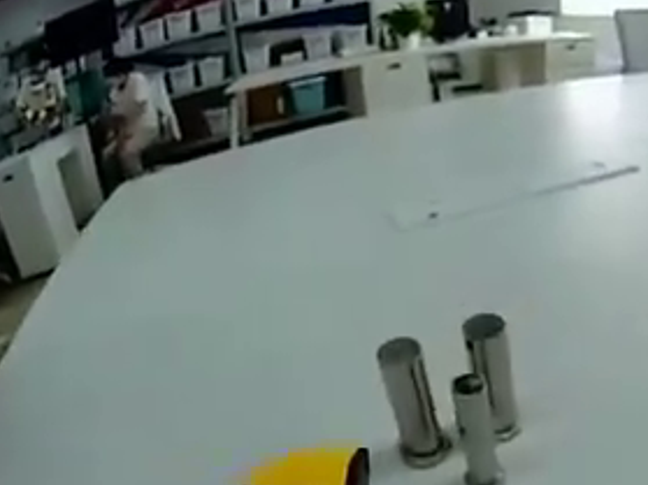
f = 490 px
What depth does the camera see pixel (586, 391) at?
About 0.223 m from the camera.
Give me the depth of pixel (193, 63).
Close to 4.819 m.
Find the distance between pixel (416, 131) and the camera.
Pixel (416, 131) sits about 0.829 m away.
Distance, pixel (468, 281) to pixel (493, 73)?
I get 3.649 m.
How far are pixel (416, 131) and pixel (586, 391) from each other?
That's roughly 0.666 m.
Which has the larger depth value, pixel (628, 230) or pixel (186, 212)?
Pixel (186, 212) sits farther back.
